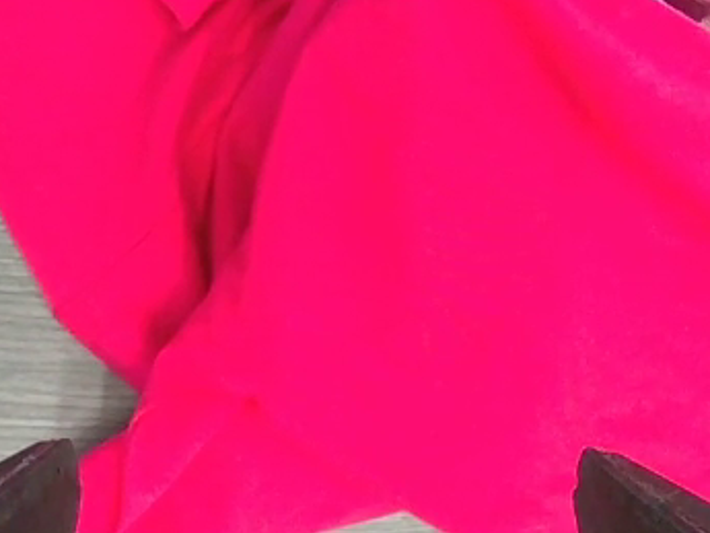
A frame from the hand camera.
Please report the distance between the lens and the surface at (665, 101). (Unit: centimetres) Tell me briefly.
Looks like 30.0 centimetres.
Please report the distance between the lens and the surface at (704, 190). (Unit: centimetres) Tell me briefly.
Looks like 32.6 centimetres.
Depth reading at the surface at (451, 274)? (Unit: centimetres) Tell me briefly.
31.1 centimetres or so.
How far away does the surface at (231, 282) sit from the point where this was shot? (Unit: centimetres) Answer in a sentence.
It's 28.8 centimetres away.
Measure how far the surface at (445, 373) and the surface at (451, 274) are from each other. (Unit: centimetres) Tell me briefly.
Straight line: 4.1 centimetres.
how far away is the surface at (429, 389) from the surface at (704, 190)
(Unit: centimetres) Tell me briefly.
roughly 12.3 centimetres
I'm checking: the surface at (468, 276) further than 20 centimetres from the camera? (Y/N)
Y
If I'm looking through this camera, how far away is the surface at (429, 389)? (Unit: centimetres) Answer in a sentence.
That's 32.8 centimetres.
